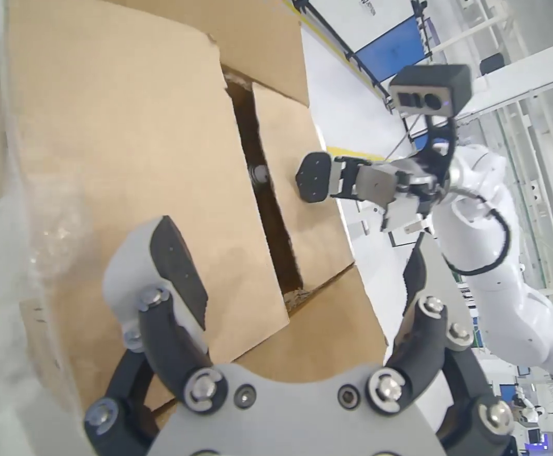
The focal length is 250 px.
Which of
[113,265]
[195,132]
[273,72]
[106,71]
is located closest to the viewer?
[113,265]

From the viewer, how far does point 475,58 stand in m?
3.983

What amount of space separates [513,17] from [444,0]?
4.122 ft

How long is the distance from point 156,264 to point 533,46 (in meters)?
6.378

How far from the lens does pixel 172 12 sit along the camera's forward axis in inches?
7.27

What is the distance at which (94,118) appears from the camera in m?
0.136

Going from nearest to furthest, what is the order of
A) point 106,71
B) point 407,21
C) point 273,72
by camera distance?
point 106,71 → point 273,72 → point 407,21

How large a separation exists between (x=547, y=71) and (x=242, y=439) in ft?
17.430

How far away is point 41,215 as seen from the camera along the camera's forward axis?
112 mm

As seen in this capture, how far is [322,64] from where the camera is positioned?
97.40 inches

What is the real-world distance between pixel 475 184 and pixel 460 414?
0.991 ft

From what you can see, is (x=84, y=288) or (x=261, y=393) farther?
(x=84, y=288)

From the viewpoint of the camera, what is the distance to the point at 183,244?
11.3 cm

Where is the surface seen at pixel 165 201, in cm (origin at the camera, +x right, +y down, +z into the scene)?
(-6.8, -1.6, 15.6)

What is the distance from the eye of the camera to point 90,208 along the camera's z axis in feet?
0.414

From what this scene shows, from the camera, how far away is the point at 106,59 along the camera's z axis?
146 mm

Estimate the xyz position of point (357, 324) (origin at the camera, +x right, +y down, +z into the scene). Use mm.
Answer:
(99, 119, 298)

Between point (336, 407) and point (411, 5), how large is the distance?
3655 millimetres

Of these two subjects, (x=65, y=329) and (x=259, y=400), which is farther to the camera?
(x=65, y=329)

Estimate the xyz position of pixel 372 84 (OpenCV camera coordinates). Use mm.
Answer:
(1526, -2317, 3775)

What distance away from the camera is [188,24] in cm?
19.6

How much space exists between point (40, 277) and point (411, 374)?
0.145 meters

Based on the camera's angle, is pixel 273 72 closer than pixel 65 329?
No
